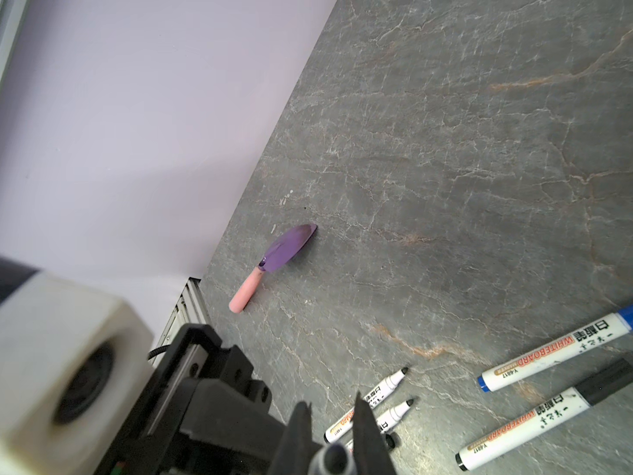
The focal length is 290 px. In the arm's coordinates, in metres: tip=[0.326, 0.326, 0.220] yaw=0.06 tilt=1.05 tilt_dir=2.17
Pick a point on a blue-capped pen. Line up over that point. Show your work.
Blue-capped pen: at (576, 343)
Spot straight below the gripper: (493, 391)
Gap right in the picture ≈ 0.058 m
Gap up in the picture ≈ 0.030 m
Picture right, in the arm's axes = (cos(yaw), sin(yaw)) = (cos(0.06), sin(0.06)) = (0.998, 0.060)
Picture up, in the arm's axes = (-sin(yaw), cos(yaw)) = (-0.060, 0.998)
Move = gap right × picture right + gap up × picture up = 0.058 × (0.998, 0.060) + 0.030 × (-0.060, 0.998) = (0.056, 0.033) m
Goal = tip + move = (0.326, 0.326) + (0.056, 0.033) = (0.382, 0.359) m
Distance to move = √(0.056² + 0.033²) = 0.065 m
Lined up already (within 0.02 m)? 0.065 ≥ 0.02, so no
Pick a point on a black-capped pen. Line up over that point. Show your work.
Black-capped pen: at (540, 415)
Spot straight below the gripper: (493, 391)
Gap right in the picture ≈ 0.027 m
Gap up in the picture ≈ -0.015 m
Picture right, in the arm's axes = (cos(yaw), sin(yaw)) = (cos(0.06), sin(0.06)) = (0.998, 0.060)
Picture up, in the arm's axes = (-sin(yaw), cos(yaw)) = (-0.060, 0.998)
Move = gap right × picture right + gap up × picture up = 0.027 × (0.998, 0.060) + (-0.015) × (-0.060, 0.998) = (0.028, -0.013) m
Goal = tip + move = (0.326, 0.326) + (0.028, -0.013) = (0.354, 0.313) m
Distance to move = √(0.028² + (-0.013)²) = 0.031 m
Lined up already (within 0.02 m)? 0.031 ≥ 0.02, so no
